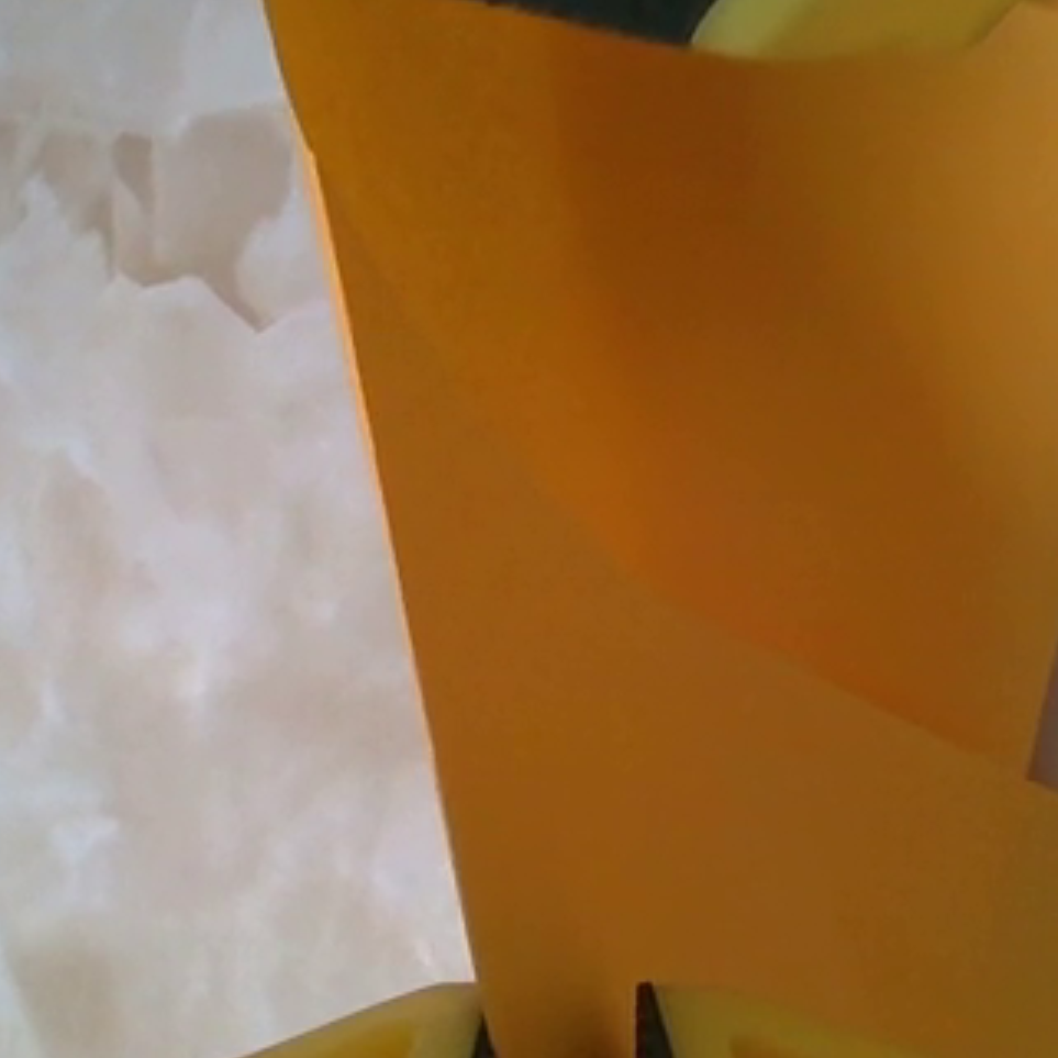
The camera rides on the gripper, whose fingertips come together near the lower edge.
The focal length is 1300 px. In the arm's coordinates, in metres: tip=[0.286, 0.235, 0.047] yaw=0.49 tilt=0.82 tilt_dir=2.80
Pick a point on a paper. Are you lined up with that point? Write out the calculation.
Paper: at (766, 479)
Where the gripper would land, going straight down: (576, 1047)
Error right in the image: about 0.000 m
Error up in the image: about 0.047 m
Image right, in the arm's axes = (cos(yaw), sin(yaw)) = (cos(0.49), sin(0.49)) = (0.882, 0.471)
Image up, in the arm's axes = (-sin(yaw), cos(yaw)) = (-0.471, 0.882)
Move = error right * image right + error up * image up = 0.000 * (0.882, 0.471) + 0.047 * (-0.471, 0.882) = (-0.022, 0.041) m
Target = tip + move = (0.286, 0.235) + (-0.022, 0.041) = (0.264, 0.276) m
Length of the move = sqrt((-0.022)^2 + 0.041^2) = 0.047 m
Lined up (within 0.02 m)? 0.047 >= 0.02, so no
